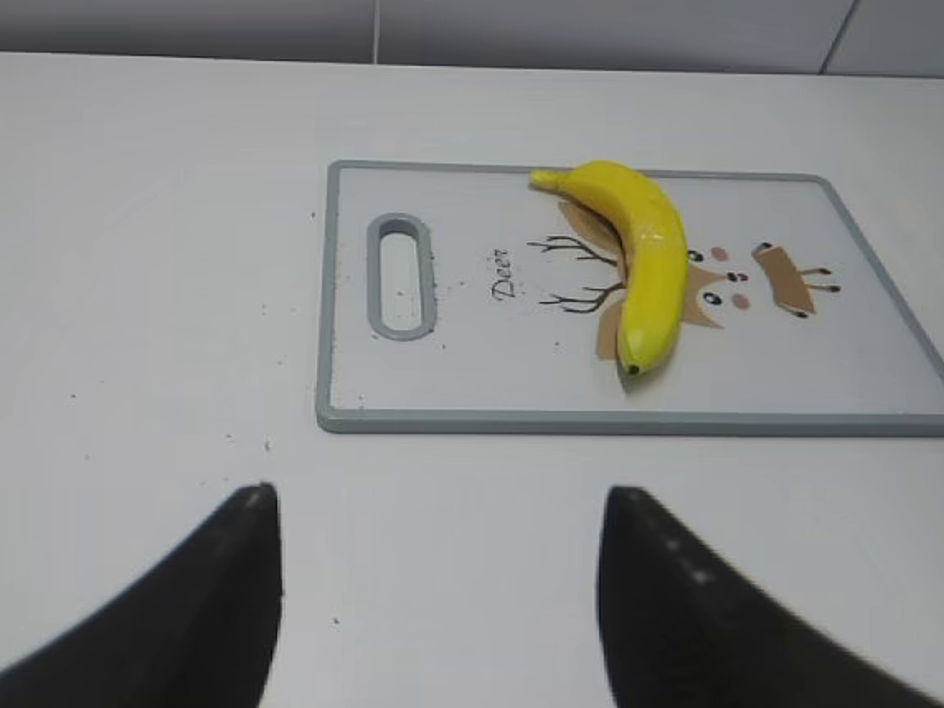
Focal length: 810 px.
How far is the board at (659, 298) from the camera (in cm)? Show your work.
Actual span ≈ 36.0 cm
Endpoints: (323, 296), (904, 300)
Span in the image = √((904 − 323)² + (300 − 296)²) = 581 px
Depth = focal length × actual span ÷ span in the image = 810 × 36.0 ÷ 581 = 50.2 cm
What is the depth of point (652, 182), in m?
0.57
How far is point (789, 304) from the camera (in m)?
0.50
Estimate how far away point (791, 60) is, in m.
0.69
